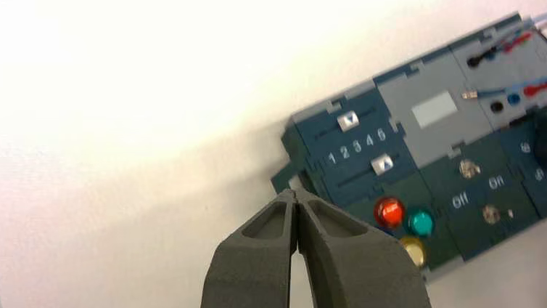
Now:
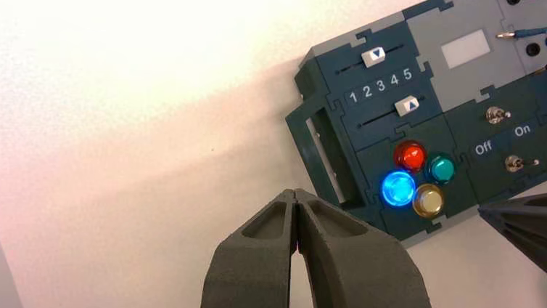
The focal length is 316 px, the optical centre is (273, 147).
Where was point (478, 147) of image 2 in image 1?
[455, 200]
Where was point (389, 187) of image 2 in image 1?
hidden
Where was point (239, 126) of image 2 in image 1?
[231, 184]
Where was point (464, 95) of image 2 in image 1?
[437, 152]
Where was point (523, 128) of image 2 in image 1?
[497, 181]
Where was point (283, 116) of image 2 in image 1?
[269, 175]
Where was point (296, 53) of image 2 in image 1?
[281, 116]
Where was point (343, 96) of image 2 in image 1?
[322, 158]
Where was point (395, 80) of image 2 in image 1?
[371, 142]
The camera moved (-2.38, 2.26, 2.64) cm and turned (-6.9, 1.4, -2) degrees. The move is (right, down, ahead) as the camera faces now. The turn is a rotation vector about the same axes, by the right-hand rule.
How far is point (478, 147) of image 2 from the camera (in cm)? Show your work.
Same point in image 1: (455, 200)
Lens distortion: small
Without the rotation = (455, 200) rotated by (6.9, -1.4, 2) degrees = (441, 167)
Parallax in x = 441 − 478 = -37 px
Pixels from centre = 441 − 273 = 168 px
Depth = (focal length × move right − pixels from centre × move ahead) / parallax = (316 × (-2.38) − 168 × 2.64) / (-37) = (-752.08 − 443.52) / (-37) = -1195.6 / (-37) = 32.3 cm
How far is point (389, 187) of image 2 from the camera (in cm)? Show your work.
Same point in image 1: hidden, so can't triangulate
Depth ≈ 30.3 cm
